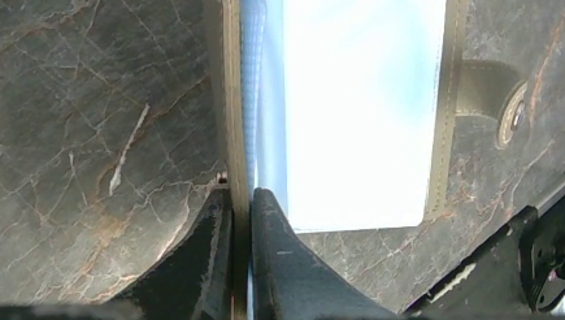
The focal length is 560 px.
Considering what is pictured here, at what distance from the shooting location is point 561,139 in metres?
0.418

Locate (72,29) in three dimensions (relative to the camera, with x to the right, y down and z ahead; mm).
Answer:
(-69, -43, 177)

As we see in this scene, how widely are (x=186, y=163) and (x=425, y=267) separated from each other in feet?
0.591

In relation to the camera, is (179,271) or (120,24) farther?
(120,24)

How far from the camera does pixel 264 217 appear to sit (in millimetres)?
120

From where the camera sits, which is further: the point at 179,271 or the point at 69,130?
the point at 69,130

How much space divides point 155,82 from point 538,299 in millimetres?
338

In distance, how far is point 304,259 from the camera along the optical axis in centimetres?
9.7

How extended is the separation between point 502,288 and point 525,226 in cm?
4.6

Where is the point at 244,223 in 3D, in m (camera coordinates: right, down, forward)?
(-0.008, 0.013, 0.122)

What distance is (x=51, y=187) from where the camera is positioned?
0.184 meters

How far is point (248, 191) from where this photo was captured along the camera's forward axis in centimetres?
13.6

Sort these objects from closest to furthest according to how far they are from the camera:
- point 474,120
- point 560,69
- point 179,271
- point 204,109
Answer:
point 179,271 < point 204,109 < point 474,120 < point 560,69

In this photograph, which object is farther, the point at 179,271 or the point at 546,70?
the point at 546,70

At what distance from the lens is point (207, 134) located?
0.220 meters

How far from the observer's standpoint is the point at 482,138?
34.8 centimetres

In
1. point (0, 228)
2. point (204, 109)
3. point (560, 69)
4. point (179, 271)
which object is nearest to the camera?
point (179, 271)

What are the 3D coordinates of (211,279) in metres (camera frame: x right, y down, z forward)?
(-0.011, 0.018, 0.088)

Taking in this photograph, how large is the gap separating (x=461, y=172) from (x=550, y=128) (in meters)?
0.107

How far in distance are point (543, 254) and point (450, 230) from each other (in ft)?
0.367

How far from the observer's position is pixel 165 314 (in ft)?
0.239

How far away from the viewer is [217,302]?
0.258ft

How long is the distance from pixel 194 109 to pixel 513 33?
22.8 cm
